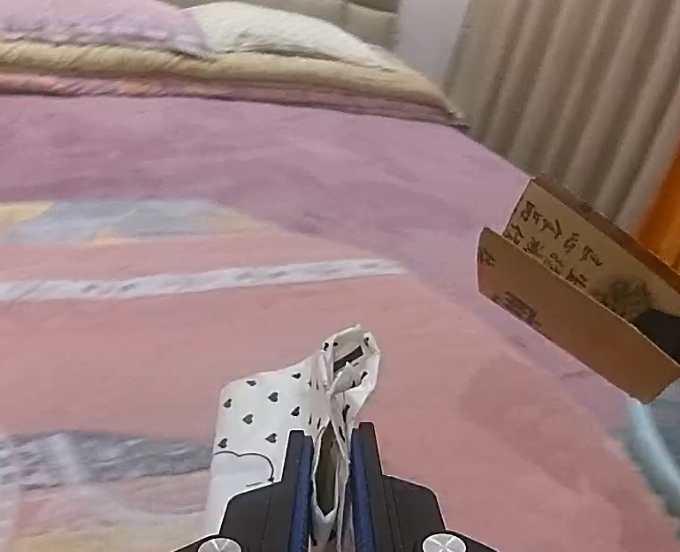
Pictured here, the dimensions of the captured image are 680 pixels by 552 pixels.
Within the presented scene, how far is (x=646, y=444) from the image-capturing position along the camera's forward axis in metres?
0.32

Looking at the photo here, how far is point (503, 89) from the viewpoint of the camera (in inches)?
91.47

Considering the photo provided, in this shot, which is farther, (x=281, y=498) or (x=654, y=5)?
(x=654, y=5)

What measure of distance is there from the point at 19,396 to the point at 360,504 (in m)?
0.19

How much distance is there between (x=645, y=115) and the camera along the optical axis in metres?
1.72

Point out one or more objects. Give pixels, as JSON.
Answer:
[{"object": "bag", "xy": [583, 292]}]

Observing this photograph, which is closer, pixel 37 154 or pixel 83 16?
pixel 37 154

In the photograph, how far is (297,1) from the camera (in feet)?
6.58

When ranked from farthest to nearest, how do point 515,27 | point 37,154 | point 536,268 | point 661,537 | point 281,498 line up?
point 515,27 → point 37,154 → point 661,537 → point 536,268 → point 281,498

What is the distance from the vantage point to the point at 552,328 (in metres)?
0.19

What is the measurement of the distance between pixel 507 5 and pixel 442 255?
1.92 m

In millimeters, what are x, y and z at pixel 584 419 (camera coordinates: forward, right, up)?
(299, 149, -85)

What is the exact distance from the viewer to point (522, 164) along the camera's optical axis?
7.420 ft

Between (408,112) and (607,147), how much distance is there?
0.81 meters

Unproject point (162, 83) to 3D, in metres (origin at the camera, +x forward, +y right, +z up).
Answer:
(1.393, -0.490, 0.541)

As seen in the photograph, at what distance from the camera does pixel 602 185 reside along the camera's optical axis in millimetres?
1921

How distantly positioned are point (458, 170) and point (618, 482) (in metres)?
1.23

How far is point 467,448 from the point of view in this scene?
10.11 inches
